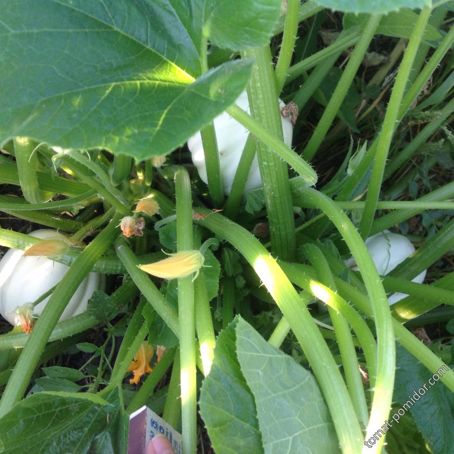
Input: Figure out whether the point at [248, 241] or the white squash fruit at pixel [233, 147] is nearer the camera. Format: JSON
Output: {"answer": "point at [248, 241]"}
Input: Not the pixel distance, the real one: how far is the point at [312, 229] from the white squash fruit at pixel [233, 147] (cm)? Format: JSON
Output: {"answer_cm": 15.3}
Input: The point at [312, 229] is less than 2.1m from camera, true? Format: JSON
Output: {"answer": true}
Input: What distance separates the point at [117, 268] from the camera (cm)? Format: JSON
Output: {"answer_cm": 94.0}
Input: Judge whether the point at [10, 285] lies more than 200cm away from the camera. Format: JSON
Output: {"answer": false}
